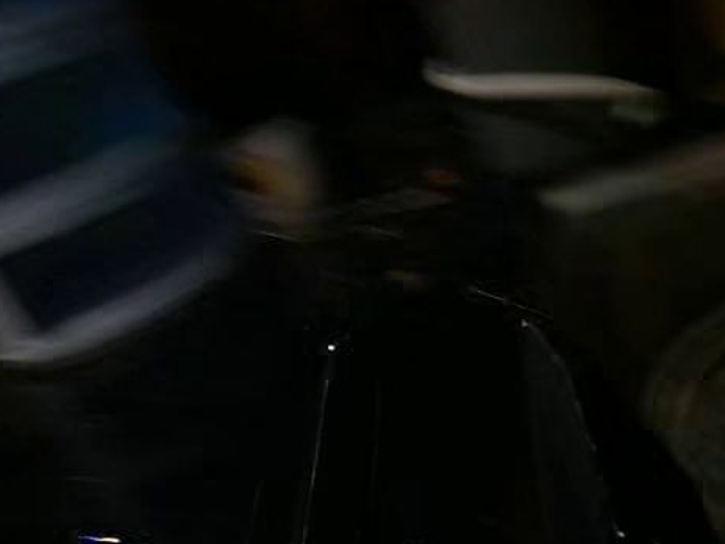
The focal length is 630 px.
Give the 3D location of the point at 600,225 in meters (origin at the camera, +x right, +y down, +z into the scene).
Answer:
(0.155, -0.031, 0.404)

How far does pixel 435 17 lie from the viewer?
41.1cm

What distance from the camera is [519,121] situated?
0.41 meters

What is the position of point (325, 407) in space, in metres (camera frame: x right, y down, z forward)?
(-0.005, 0.016, 0.079)

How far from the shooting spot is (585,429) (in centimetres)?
7.8

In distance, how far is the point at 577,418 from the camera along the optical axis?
3.15 inches

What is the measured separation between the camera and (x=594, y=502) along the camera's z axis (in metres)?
0.07

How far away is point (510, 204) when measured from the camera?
1.413 feet

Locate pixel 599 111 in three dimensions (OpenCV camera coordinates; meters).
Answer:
(0.156, -0.106, 0.405)

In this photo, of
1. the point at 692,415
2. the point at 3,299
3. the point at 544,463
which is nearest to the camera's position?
the point at 544,463

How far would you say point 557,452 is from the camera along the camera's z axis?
85 millimetres

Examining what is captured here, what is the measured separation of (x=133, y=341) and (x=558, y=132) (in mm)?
332

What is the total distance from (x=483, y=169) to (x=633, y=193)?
0.11 meters

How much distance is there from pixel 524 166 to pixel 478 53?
8.4cm

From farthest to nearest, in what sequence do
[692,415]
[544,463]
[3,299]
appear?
1. [3,299]
2. [692,415]
3. [544,463]

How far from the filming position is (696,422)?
360mm

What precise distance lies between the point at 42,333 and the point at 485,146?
345mm

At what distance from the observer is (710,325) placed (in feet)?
1.27

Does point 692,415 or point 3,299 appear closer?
point 692,415

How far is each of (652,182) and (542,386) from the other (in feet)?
1.19

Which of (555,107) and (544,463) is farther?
(555,107)

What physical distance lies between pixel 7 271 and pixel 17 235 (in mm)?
28
